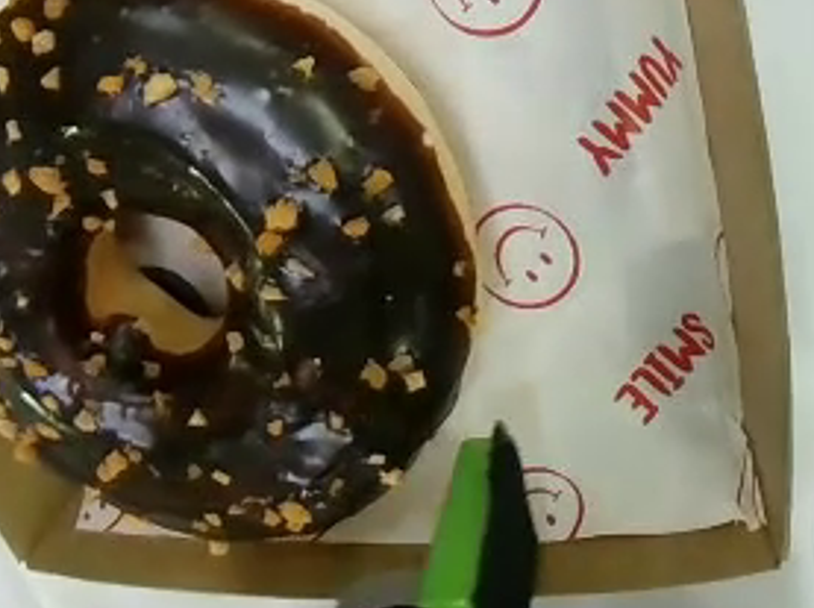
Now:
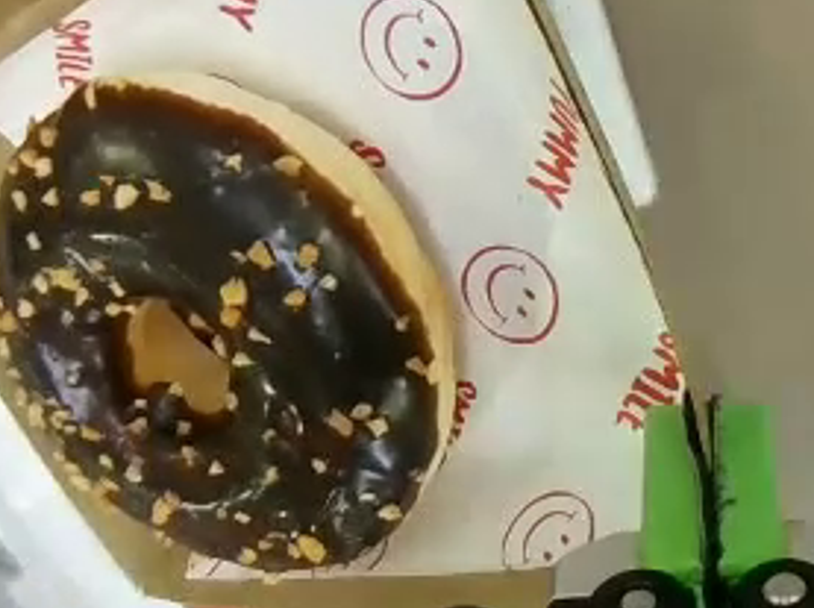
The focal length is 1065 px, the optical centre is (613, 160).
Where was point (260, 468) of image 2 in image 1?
moved
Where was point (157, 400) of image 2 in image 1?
moved
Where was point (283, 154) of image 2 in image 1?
moved
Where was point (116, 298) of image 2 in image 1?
moved
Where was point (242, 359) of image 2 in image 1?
moved
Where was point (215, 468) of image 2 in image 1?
moved
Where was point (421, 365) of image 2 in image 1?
moved
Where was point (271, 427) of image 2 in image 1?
moved
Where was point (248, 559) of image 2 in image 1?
moved
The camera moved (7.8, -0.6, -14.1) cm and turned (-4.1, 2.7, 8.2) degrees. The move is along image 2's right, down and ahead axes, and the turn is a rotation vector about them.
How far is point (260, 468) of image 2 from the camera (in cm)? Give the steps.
Match in image 1: it moved, so can't triangulate
Depth by eye ≈ 15.8 cm
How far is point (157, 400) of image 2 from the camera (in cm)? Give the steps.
Match in image 1: it moved, so can't triangulate
Depth by eye ≈ 16.1 cm
